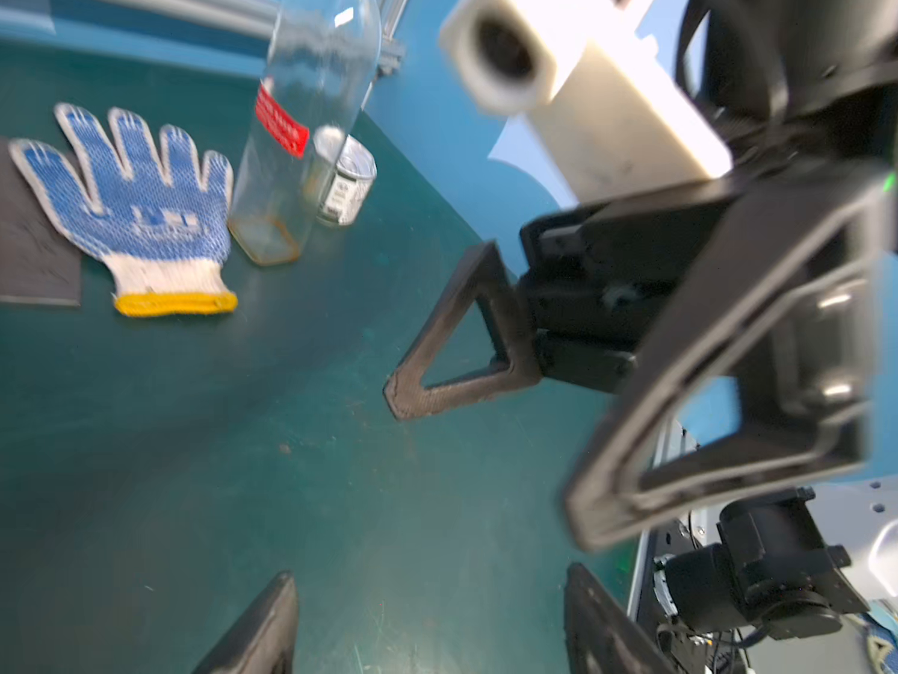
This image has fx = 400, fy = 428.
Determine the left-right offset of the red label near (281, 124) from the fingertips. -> 4.0 inches to the left
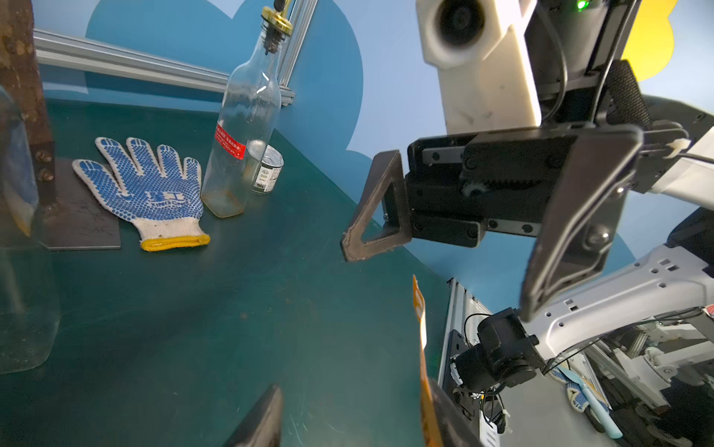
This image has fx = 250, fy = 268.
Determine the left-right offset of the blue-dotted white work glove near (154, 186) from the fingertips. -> 10.6 inches to the left
